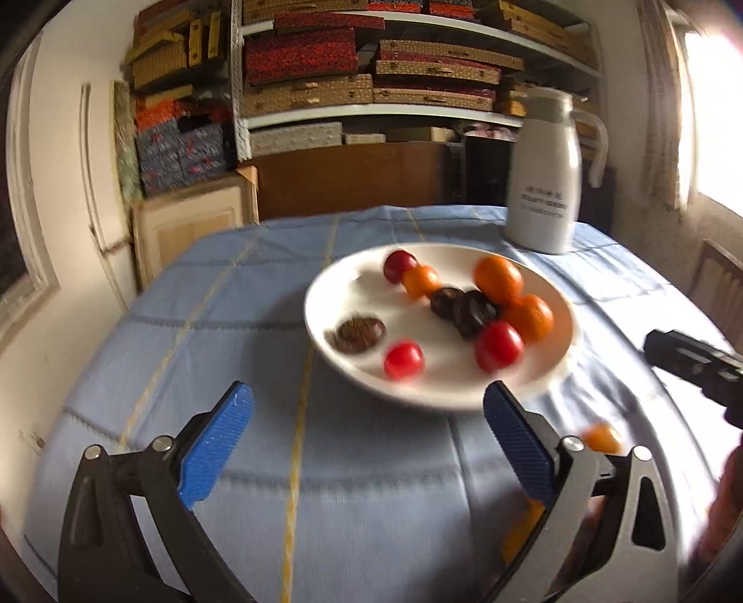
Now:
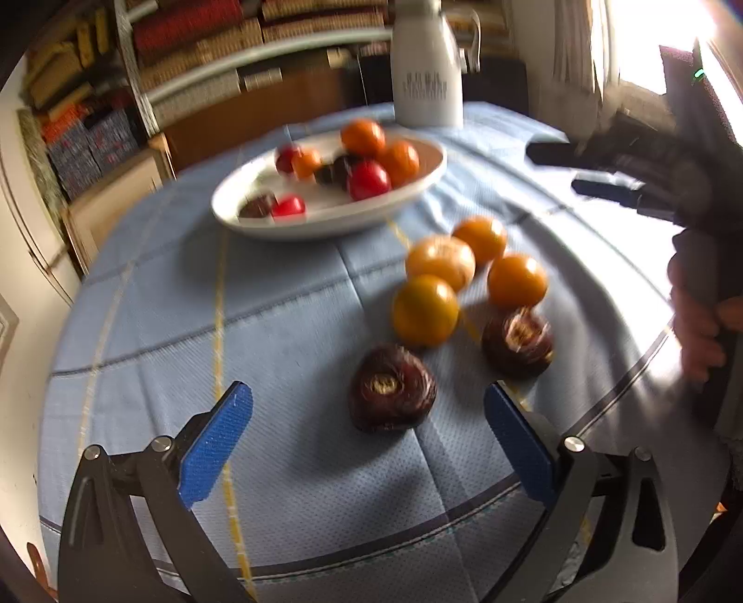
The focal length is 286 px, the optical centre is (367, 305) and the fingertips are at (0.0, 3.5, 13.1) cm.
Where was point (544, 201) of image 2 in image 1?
[647, 377]
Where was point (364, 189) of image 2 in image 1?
[494, 358]
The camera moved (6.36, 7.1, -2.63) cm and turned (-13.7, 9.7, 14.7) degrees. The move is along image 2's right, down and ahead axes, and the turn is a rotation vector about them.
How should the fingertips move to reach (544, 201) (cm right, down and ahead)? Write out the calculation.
Match in image 1: (647, 377)
Lens distortion: too large to triangulate
Estimated depth ≈ 24.9 cm
Right of the camera ≈ 19.0 cm
Down from the camera ≈ -11.1 cm
Offset = (right, down, depth) − fingertips = (19.0, -11.1, 24.9) − (0.0, 3.5, 13.1) = (19.0, -14.6, 11.8) cm
Is that point where the fingertips would close? no
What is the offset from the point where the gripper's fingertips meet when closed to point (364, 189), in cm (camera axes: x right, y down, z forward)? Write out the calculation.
Match in image 1: (494, 358)
Lens distortion: too large to triangulate
Estimated depth ≈ 23.6 cm
Right of the camera ≈ -0.3 cm
Down from the camera ≈ -10.1 cm
Offset = (right, down, depth) − fingertips = (-0.3, -10.1, 23.6) − (0.0, 3.5, 13.1) = (-0.3, -13.6, 10.5) cm
Is that point where the fingertips would close? no
